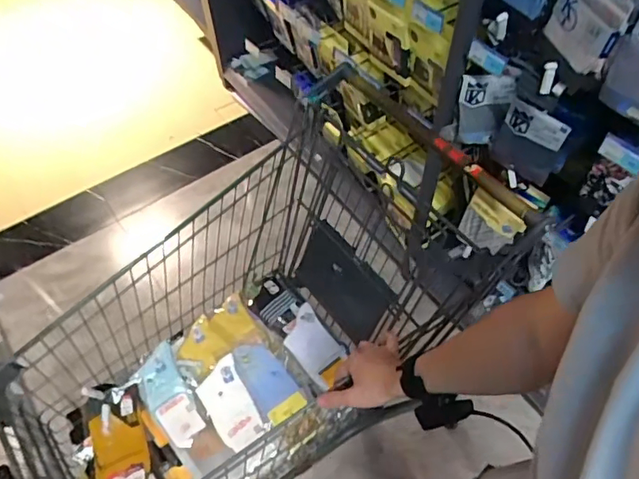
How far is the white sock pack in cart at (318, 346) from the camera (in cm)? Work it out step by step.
Opposite edges: (289, 324), (334, 379)
True size ≈ 14.8 cm
Size in pixels = sqrt((334 - 289)^2 + (379 - 324)^2) = 71 px
Focal length ≈ 520 px
Distance from the camera = focal length * true size / size in pixels = 520 * 14.8 / 71 = 108.4 cm
